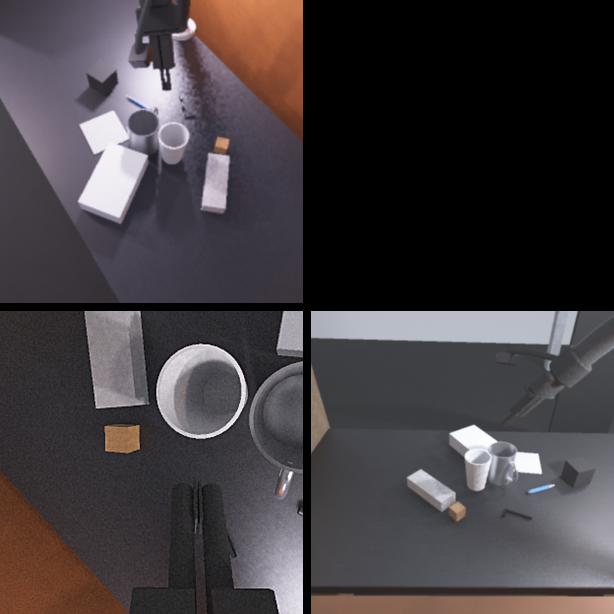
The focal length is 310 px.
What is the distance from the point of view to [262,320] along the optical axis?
300 mm

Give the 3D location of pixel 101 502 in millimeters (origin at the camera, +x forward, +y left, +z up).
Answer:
(430, 67, -55)

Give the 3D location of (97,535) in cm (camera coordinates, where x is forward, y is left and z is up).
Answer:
(44.5, 7.5, -10.4)

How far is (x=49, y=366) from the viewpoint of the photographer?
42.1cm

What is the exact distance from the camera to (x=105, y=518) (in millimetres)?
433

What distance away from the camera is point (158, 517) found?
0.398 m

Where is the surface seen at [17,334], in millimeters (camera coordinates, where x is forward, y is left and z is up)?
(433, 183, 176)

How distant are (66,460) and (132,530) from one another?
0.135 metres

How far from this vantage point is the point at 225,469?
1.141 ft

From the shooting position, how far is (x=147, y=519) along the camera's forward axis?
1.332 feet

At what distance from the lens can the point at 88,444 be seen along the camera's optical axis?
42.1cm

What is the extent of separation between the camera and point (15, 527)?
25.57 inches

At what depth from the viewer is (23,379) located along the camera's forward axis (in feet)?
1.456
